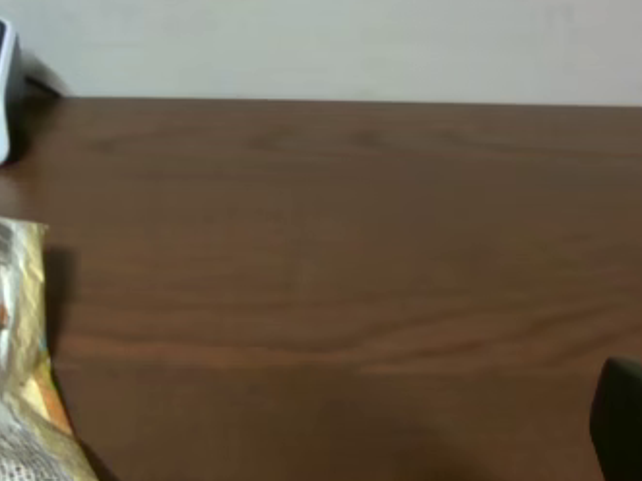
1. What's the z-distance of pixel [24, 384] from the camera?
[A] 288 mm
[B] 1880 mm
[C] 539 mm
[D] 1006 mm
A
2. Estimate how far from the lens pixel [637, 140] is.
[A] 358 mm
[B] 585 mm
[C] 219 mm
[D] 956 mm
B
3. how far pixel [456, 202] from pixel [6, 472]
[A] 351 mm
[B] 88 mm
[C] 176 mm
A
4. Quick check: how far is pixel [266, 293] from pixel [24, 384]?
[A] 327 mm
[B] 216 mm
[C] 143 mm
C
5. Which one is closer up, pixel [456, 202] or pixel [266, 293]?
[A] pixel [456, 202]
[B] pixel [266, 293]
B
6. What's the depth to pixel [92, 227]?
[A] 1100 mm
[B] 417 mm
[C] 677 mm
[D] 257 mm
B
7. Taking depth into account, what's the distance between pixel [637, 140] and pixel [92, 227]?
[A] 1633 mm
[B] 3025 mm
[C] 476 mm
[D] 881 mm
C
